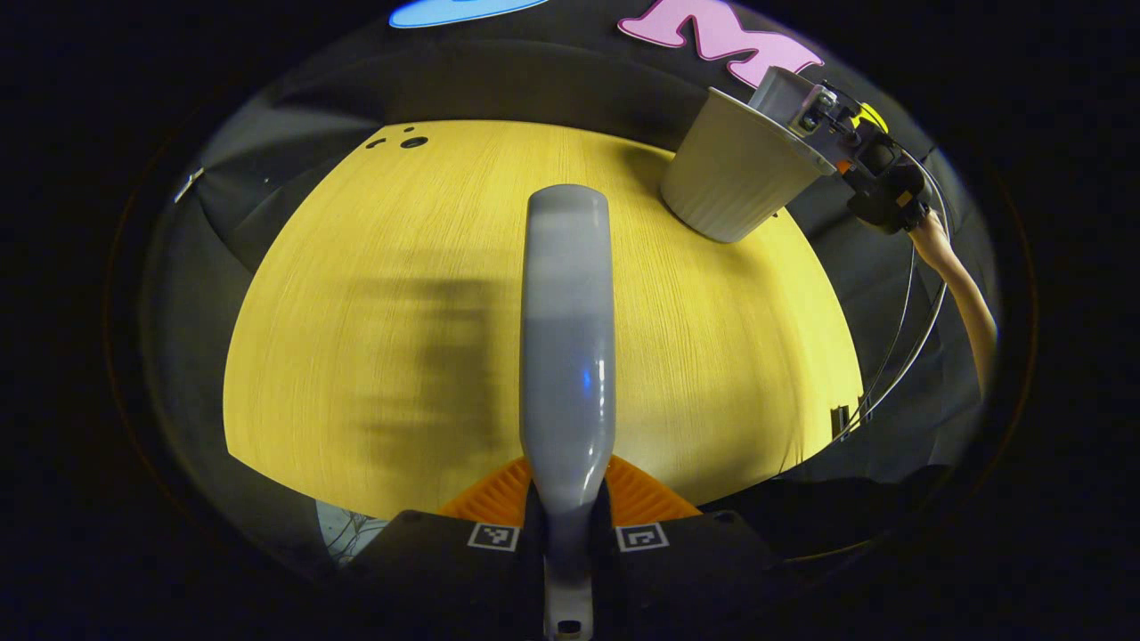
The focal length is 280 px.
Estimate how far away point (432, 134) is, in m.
0.39
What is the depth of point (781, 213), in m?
0.55
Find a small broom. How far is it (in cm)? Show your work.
Position in the image: (567, 330)
Edges: (520, 412), (614, 412)
Apparent size = 614 − 520 = 94 px
True size ≈ 3.8 cm
Distance from the camera = focal length × true size / apparent size = 280 × 3.8 / 94 = 11.3 cm
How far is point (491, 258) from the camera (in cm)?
29.1
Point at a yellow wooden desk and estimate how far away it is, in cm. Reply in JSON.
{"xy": [373, 294], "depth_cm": 24.4}
